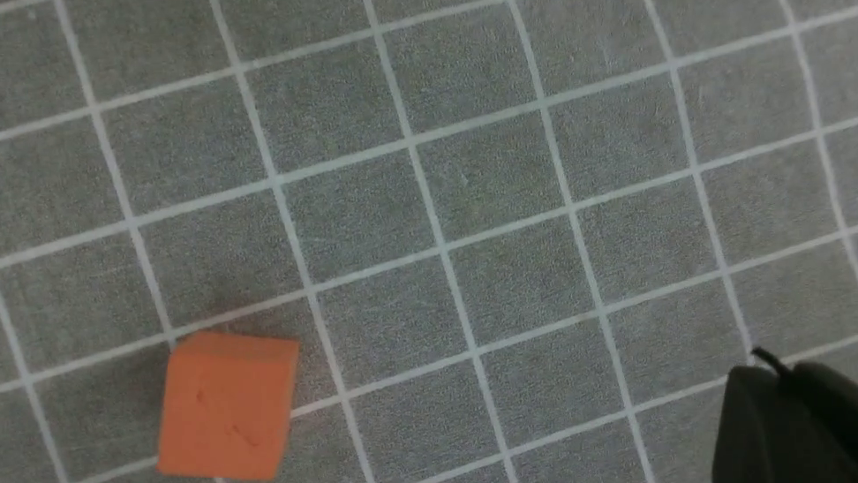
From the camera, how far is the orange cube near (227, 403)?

about 9.4 in

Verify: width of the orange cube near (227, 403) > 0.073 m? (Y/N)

N

